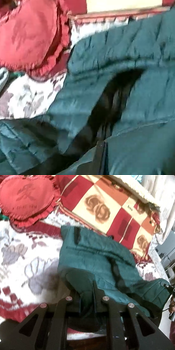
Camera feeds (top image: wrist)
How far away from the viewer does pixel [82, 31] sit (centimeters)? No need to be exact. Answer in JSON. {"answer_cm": 69}
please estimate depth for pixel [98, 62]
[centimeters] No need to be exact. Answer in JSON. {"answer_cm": 41}
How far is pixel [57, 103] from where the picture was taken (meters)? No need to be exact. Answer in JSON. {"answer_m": 0.48}
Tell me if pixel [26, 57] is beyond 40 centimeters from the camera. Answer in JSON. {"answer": true}
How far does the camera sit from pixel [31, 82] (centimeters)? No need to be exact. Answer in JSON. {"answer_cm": 79}
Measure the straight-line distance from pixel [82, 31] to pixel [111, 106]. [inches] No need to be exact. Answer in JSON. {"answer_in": 17}
